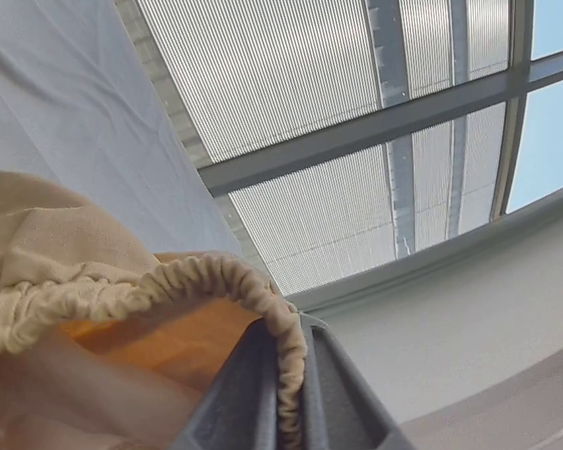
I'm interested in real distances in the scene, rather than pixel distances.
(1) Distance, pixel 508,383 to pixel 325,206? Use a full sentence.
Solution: Pixel 325,206 lies at a distance from pixel 508,383 of about 1.48 m.
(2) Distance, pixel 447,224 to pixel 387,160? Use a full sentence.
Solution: Pixel 387,160 lies at a distance from pixel 447,224 of about 0.76 m.
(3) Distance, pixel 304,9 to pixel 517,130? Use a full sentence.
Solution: Pixel 517,130 lies at a distance from pixel 304,9 of about 1.37 m.
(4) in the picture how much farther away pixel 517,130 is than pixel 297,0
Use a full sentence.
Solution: The depth of pixel 517,130 exceeds that of pixel 297,0 by 0.56 m.
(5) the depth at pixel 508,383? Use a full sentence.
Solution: Pixel 508,383 appears at a camera distance of 1.71 m.
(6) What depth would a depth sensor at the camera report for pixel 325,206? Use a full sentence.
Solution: From the lens, pixel 325,206 is about 1.70 m away.
